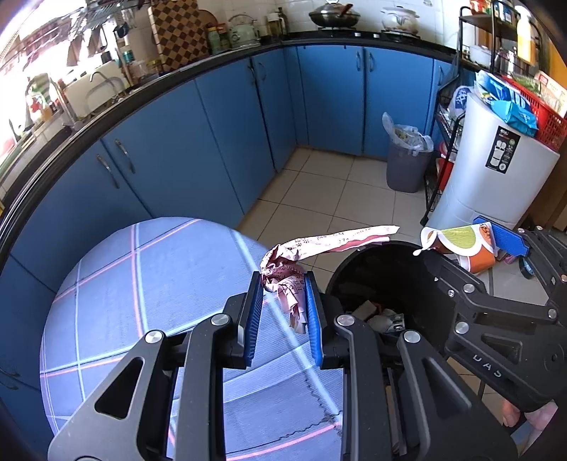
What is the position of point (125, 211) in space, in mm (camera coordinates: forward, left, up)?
(496, 440, 47)

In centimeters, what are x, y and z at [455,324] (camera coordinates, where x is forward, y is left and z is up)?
(7.5, -8.5, -4.7)

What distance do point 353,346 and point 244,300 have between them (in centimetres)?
5.1

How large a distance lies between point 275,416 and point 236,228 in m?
1.003

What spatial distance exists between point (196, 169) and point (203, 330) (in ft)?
2.461

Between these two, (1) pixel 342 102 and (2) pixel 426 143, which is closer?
(2) pixel 426 143

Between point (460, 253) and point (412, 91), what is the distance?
120.5 centimetres

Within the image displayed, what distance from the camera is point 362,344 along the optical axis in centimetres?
6.2

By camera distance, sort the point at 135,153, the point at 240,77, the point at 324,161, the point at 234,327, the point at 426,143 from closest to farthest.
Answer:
the point at 234,327 → the point at 135,153 → the point at 240,77 → the point at 426,143 → the point at 324,161

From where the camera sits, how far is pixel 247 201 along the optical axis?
108.8cm

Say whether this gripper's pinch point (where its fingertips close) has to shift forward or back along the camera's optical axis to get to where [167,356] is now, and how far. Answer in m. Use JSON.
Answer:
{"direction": "back", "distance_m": 0.071}

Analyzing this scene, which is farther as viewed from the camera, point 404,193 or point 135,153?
point 404,193

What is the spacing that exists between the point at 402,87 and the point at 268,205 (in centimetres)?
100.3

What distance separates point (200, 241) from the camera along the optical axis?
285 millimetres

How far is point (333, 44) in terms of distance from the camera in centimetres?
82.4

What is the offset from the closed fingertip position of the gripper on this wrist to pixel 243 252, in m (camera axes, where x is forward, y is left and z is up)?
(0.134, 0.047, 0.006)

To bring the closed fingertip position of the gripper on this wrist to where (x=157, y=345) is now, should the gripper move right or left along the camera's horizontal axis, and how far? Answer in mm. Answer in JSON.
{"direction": "left", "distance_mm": 42}

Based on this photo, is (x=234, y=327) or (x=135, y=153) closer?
(x=234, y=327)

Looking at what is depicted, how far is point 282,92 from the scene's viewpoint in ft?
3.537

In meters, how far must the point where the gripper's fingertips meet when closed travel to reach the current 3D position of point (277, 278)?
0.022

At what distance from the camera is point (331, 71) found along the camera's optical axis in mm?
959

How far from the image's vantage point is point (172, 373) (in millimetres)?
58

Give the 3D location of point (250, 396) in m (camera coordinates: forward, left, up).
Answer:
(0.159, 0.030, -0.157)

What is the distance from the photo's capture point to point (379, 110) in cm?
102.8

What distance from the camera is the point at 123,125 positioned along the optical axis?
411 millimetres

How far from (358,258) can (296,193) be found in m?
0.923

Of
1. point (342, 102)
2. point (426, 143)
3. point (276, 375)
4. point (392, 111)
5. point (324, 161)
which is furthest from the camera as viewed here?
point (324, 161)
